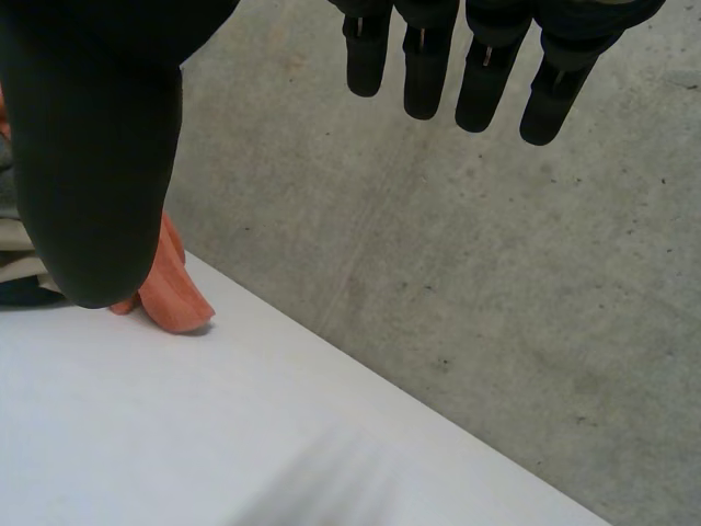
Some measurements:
**Of the orange towel located at [174, 292] and the spot at [58, 486], which is a longer way from the camera?**
The orange towel located at [174, 292] is deeper.

**Of the spot at [203, 68] and the spot at [594, 126], which is a longer way from the camera?**
The spot at [203, 68] is deeper.

**Of the spot at [505, 152] and the spot at [21, 460], which is a longer way from the camera?**
The spot at [505, 152] is deeper.

**Of the spot at [295, 66] and the spot at [36, 423], which is a longer way from the camera?**
The spot at [295, 66] is deeper.

